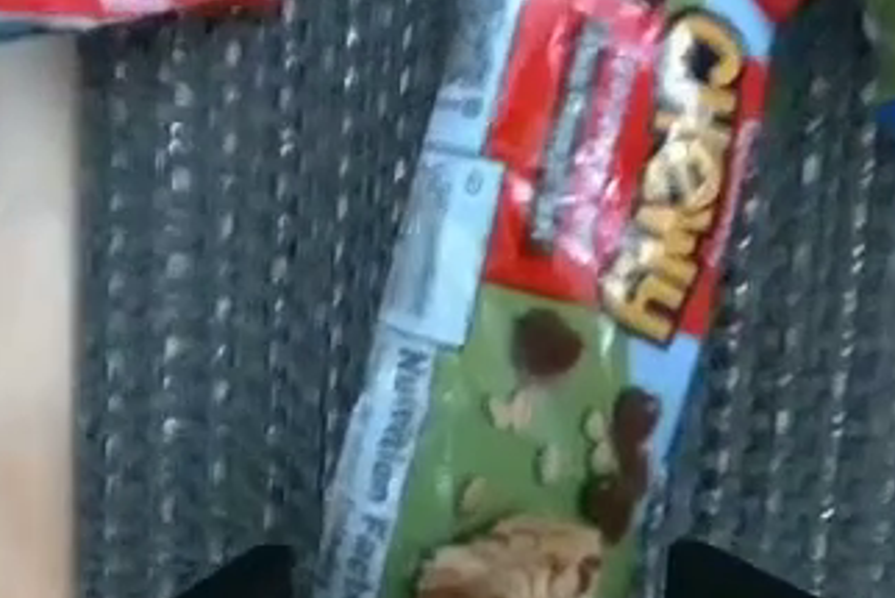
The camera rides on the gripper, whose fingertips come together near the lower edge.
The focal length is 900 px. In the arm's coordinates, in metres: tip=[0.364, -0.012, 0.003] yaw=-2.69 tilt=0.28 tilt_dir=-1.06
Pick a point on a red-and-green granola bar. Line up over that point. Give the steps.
Red-and-green granola bar: pixel (543, 451)
Spot straight below the gripper: (486, 588)
Offset right in the picture ≈ 0.005 m
Offset up in the picture ≈ 0.018 m
Picture right, in the arm's axes = (cos(yaw), sin(yaw)) = (cos(-2.69), sin(-2.69)) = (-0.900, -0.436)
Picture up, in the arm's axes = (-sin(yaw), cos(yaw)) = (0.436, -0.900)
Move = offset right × picture right + offset up × picture up = 0.005 × (-0.900, -0.436) + 0.018 × (0.436, -0.900) = (0.003, -0.018) m
Goal = tip + move = (0.364, -0.012) + (0.003, -0.018) = (0.367, -0.030) m
Distance to move = √(0.003² + (-0.018)²) = 0.018 m
Already lined up (within 0.02 m)? 0.018 < 0.02, so yes
